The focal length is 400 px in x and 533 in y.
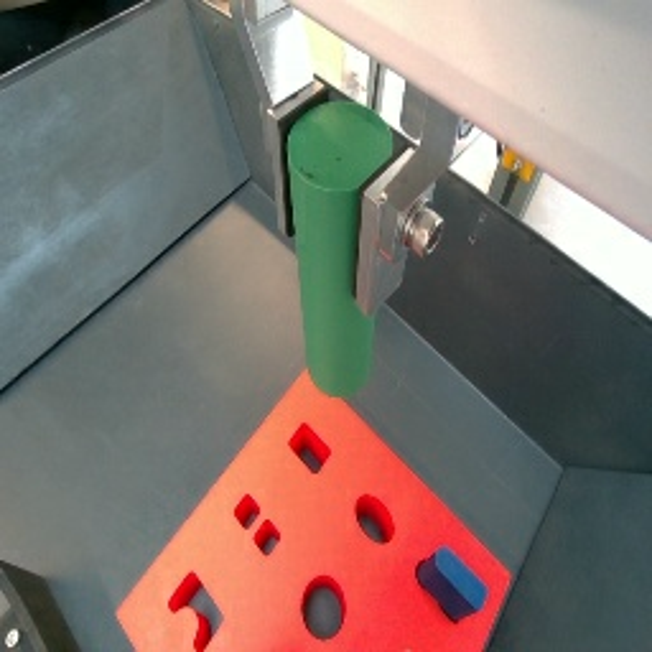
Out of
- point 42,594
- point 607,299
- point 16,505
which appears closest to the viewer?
point 607,299

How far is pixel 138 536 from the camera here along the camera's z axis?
0.384 metres

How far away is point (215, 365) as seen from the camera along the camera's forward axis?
0.464 m

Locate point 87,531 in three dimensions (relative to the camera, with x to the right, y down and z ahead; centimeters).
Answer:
(-22.6, 15.1, 38.5)

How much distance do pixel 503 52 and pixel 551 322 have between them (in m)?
0.351

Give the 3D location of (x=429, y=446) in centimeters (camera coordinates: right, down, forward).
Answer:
(11.9, 9.8, 42.7)

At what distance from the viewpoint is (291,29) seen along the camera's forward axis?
124 millimetres

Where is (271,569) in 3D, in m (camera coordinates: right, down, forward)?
(-0.039, 0.151, 0.328)

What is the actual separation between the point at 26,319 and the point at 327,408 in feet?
1.164

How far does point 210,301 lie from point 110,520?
0.213 metres

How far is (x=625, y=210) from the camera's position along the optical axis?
6.0 cm

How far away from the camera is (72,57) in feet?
1.558

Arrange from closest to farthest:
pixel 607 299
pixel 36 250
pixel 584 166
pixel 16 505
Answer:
pixel 584 166
pixel 607 299
pixel 16 505
pixel 36 250

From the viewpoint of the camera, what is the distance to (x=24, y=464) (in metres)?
0.410

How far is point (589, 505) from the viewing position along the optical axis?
374 mm

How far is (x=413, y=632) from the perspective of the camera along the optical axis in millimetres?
310

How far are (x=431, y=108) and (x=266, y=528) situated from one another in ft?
1.049

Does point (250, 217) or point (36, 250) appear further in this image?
point (250, 217)

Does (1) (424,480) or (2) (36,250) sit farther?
(2) (36,250)

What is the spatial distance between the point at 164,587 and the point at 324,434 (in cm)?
16.5

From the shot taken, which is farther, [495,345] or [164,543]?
[495,345]

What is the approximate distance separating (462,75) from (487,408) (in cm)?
42.4

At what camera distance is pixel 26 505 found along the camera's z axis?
0.394m
